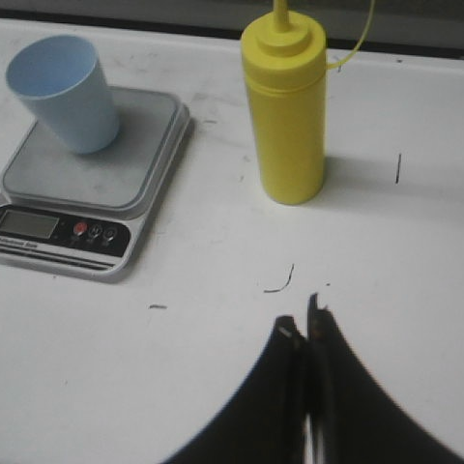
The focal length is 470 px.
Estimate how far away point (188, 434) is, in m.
0.347
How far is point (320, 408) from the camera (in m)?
0.084
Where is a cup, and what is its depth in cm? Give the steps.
Location: (55, 76)
Edges: (38, 120), (100, 66)
Span in pixels = sqrt((100 - 38)**2 + (120 - 66)**2) = 82 px
Actual span ~ 7.0 cm
Depth = focal length * actual span / span in pixels = 470 * 7.0 / 82 = 40.1 cm
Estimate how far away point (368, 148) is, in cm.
48.5
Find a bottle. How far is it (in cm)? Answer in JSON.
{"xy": [283, 43], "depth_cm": 31.0}
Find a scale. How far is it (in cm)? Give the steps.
Location: (71, 213)
Edges: (15, 152), (156, 203)
Span in pixels = sqrt((156 - 15)**2 + (203 - 152)**2) = 150 px
Actual span ~ 14.6 cm
Depth = focal length * actual span / span in pixels = 470 * 14.6 / 150 = 45.7 cm
